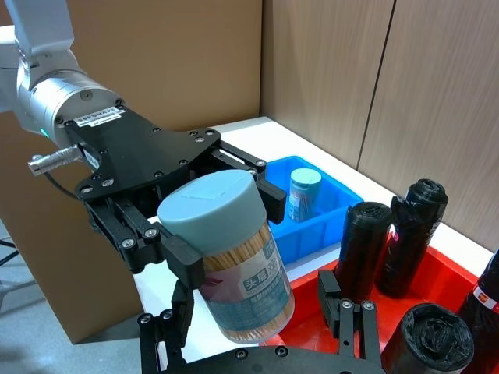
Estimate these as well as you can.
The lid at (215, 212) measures 43 mm across.
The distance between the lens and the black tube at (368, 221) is 277 mm.
